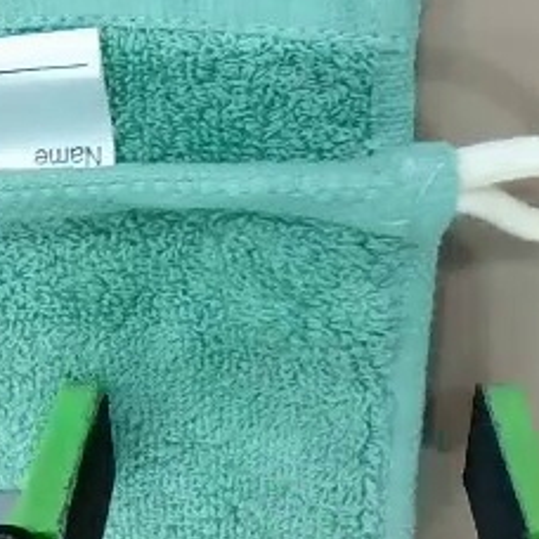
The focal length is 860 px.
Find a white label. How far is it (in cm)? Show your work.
Position in the image: (22, 95)
Opposite edges: (16, 35), (31, 167)
Size in the image = sqrt((31 - 16)^2 + (167 - 35)^2) = 133 px
Actual size ≈ 2.3 cm
Depth = focal length * actual size / size in the image = 860 * 2.3 / 133 = 14.9 cm
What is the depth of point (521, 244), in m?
0.14
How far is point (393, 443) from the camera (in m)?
0.14
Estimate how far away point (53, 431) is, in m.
0.12
